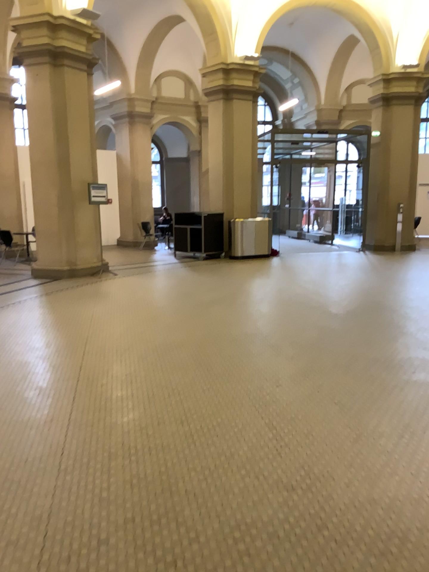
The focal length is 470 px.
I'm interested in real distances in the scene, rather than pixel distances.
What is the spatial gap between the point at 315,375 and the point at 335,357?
505 mm

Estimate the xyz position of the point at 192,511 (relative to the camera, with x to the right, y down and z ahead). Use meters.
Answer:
(-0.11, 1.10, 2.28)

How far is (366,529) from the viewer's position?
2154 millimetres

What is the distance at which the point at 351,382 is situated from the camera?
385 cm

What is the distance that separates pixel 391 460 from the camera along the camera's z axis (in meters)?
2.72

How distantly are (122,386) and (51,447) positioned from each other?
97 centimetres

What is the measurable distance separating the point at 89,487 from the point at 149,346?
2344mm

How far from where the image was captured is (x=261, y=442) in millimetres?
2922

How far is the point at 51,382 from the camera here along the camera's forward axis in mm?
3902

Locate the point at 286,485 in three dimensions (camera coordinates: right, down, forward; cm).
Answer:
(37, 106, 249)

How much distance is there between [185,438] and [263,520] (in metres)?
0.89

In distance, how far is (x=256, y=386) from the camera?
378 centimetres

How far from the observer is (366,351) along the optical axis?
4.59 m

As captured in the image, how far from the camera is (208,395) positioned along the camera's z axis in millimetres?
3625

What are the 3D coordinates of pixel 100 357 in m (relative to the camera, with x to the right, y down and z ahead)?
(-1.09, 0.69, 4.47)

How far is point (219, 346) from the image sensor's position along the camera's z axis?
4.79 m

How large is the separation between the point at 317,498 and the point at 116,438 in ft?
4.28
